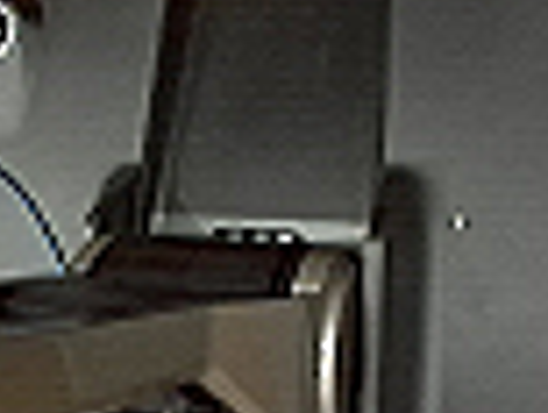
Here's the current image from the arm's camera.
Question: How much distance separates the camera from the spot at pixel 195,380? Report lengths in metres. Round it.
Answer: 0.28 m

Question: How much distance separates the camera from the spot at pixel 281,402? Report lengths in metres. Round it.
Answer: 0.33 m

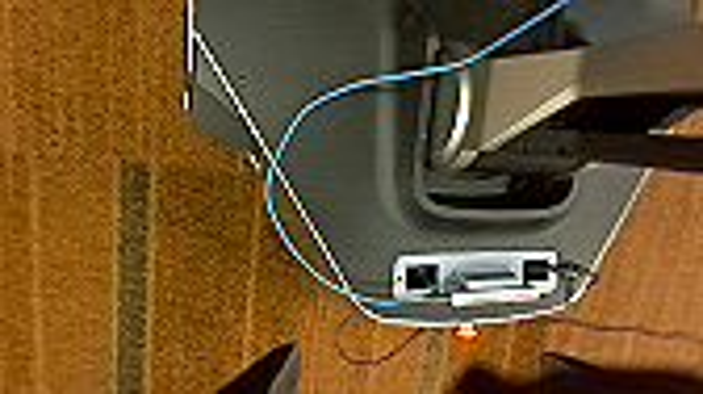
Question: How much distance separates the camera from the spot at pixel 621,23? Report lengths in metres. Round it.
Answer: 0.49 m

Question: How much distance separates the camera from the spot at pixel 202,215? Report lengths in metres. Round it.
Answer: 0.69 m

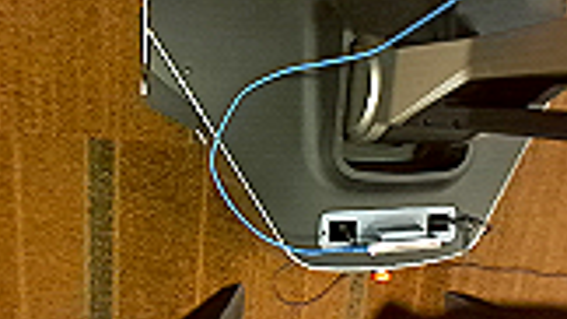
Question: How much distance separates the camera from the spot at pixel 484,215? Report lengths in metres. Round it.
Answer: 0.51 m

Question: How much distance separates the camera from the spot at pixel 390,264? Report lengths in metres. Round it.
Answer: 0.47 m

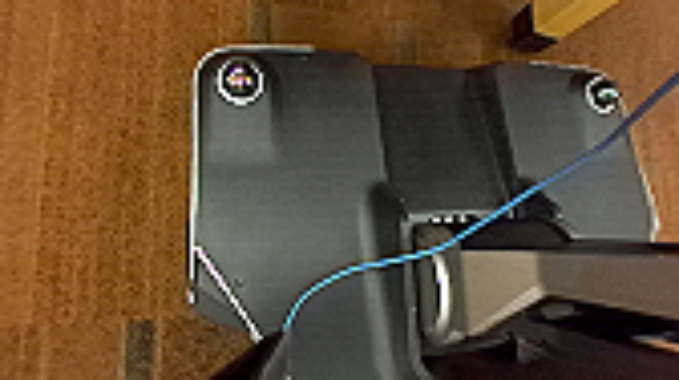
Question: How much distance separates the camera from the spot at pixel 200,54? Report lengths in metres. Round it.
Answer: 0.70 m

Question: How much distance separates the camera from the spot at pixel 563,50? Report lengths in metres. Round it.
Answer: 0.91 m

